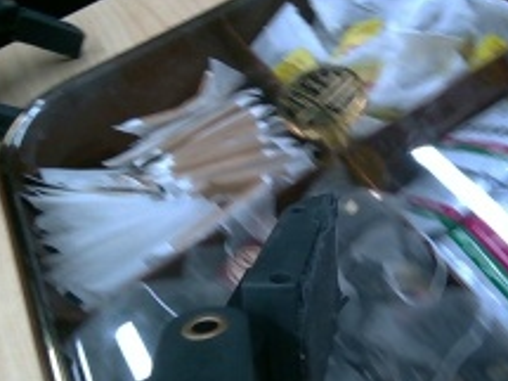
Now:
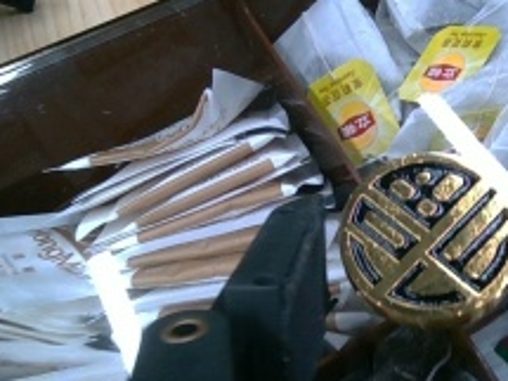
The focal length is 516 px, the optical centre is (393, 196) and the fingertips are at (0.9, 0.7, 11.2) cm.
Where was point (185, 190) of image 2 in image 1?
[200, 132]
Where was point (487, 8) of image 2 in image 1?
[381, 11]
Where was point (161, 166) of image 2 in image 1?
[183, 120]
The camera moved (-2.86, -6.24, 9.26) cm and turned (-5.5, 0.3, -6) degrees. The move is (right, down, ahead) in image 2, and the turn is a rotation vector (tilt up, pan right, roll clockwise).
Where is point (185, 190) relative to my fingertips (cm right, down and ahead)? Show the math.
Match in image 1: (200, 132)
Lens distortion: small
Without the rotation = (200, 132) rotated by (5.5, -0.3, 6) degrees = (204, 60)
Shift in y = 60 - 190 = -130 px
Pixels from centre = 60 - 196 = -136 px
Depth = (focal length * move down - pixels from centre * move ahead) / shift = (516 * (-6.24) - (-136) * 9.26) / (-130) = (-3219.84 - (-1259.36)) / (-130) = -1960.48 / (-130) = 15.1 cm
Right of the camera = (x - centre x) * depth / focal length = (185 - 393) * 15.1 / 516 = -6.1 cm
Down from the camera = (y - centre y) * depth / focal length = (190 - 196) * 15.1 / 516 = -0.2 cm
Offset = (right, down, depth) - fingertips = (-6.1, -0.2, 15.1) - (0.9, 0.7, 11.2) = (-7.0, -0.9, 3.9) cm
Between the fingers? no
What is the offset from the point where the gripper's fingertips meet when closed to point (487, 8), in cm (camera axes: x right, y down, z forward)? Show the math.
Match in image 1: (381, 11)
Lens distortion: small
Without the rotation = (381, 11) rotated by (5.5, -0.3, 6) degrees = (401, -47)
Shift in x = 401 - 487 = -86 px
Pixels from centre = 401 - 393 = 8 px
Depth = (focal length * move right - pixels from centre * move ahead) / shift = (516 * (-2.86) - 8 * 9.26) / (-86) = (-1475.76 - 74.08) / (-86) = -1549.84 / (-86) = 18.0 cm
Right of the camera = (x - centre x) * depth / focal length = (487 - 393) * 18.0 / 516 = 3.3 cm
Down from the camera = (y - centre y) * depth / focal length = (8 - 196) * 18.0 / 516 = -6.6 cm
Offset = (right, down, depth) - fingertips = (3.3, -6.6, 18.0) - (0.9, 0.7, 11.2) = (2.4, -7.3, 6.8) cm
Between the fingers? no
